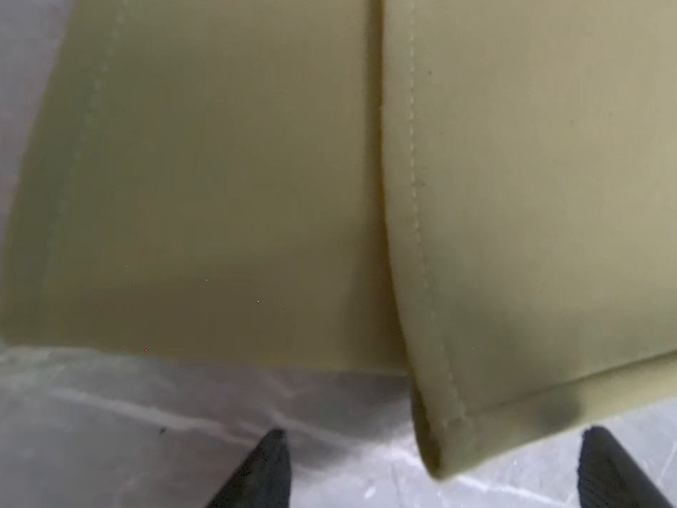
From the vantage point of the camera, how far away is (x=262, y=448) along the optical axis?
0.09 meters

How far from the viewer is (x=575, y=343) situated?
11.0cm

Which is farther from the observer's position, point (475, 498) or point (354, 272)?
point (475, 498)

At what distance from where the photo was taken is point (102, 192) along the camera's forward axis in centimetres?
9.7

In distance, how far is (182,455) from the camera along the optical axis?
0.367ft

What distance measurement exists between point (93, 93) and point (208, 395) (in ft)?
0.19

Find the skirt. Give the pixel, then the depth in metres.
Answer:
(586, 99), 0.096 metres

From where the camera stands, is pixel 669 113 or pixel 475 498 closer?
pixel 669 113

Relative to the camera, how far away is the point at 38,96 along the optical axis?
94 mm

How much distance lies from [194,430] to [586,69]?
110mm

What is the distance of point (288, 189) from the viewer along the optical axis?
3.88 inches

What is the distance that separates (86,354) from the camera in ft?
0.34

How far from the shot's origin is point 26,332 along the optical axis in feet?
0.34

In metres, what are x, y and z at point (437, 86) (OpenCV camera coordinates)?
(0.021, -0.033, 0.095)

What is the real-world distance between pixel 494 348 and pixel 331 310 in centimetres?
3.8

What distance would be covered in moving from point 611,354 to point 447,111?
0.07 metres

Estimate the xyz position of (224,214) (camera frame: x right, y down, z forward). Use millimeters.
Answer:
(-21, -8, 99)
